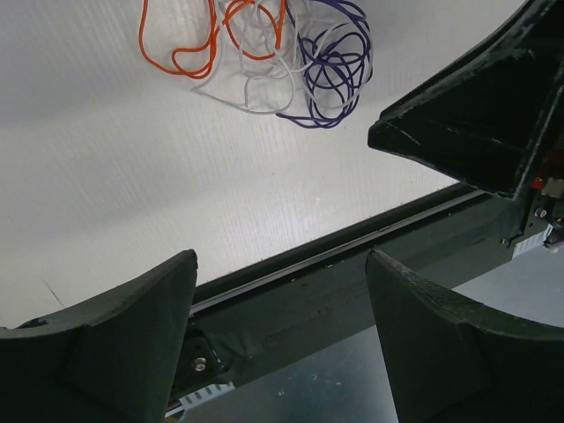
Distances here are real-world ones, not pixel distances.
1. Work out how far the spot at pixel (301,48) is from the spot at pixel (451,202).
That's roughly 25 centimetres.
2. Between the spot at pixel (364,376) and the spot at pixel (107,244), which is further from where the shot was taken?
The farther one is the spot at pixel (364,376).
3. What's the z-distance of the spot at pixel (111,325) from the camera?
The depth is 8 centimetres.
